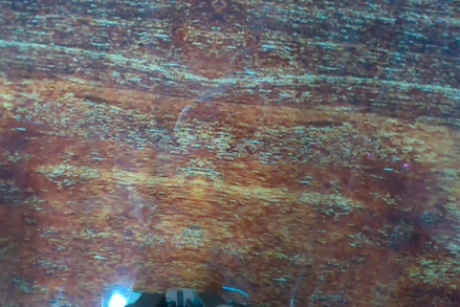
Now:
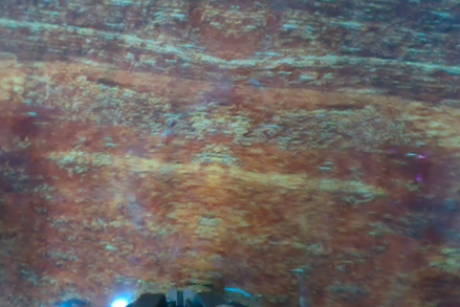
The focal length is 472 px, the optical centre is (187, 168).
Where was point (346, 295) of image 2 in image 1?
[326, 304]
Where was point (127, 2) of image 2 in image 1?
[112, 23]
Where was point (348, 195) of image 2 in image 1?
[327, 208]
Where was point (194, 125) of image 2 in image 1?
[178, 140]
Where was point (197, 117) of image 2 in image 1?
[181, 133]
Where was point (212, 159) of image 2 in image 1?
[196, 173]
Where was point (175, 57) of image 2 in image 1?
[159, 75]
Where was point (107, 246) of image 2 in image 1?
[96, 256]
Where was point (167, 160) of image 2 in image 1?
[152, 174]
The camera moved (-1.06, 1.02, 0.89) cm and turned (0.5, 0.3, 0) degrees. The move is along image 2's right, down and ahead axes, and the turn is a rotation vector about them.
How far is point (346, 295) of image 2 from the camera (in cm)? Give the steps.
Match in image 1: (326, 304)
Lens distortion: small
Corrected for the turn = (326, 304) rotated by (-0.5, -0.3, 0) degrees = (324, 308)
Disparity in x = 324 − 346 = -22 px
Pixels from centre = 324 − 187 = 137 px
Depth = (focal length × move right − pixels from centre × move ahead) ÷ disparity = (472 × (-1.06) − 137 × 0.89) ÷ (-22) = (-500.32 − 121.93) ÷ (-22) = -622.25 ÷ (-22) = 28.3 cm
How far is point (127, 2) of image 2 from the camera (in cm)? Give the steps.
Match in image 1: (112, 23)
Lens distortion: small
Corrected for the turn = (112, 23) rotated by (-0.5, -0.3, 0) degrees = (110, 27)
Disparity in y = 27 − 2 = 25 px
Pixels from centre = 27 − 168 = -141 px
Depth = (focal length × move down − pixels from centre × move ahead) ÷ disparity = (472 × 1.02 − (-141) × 0.89) ÷ 25 = (481.44 − (-125.49)) ÷ 25 = 606.93 ÷ 25 = 24.3 cm
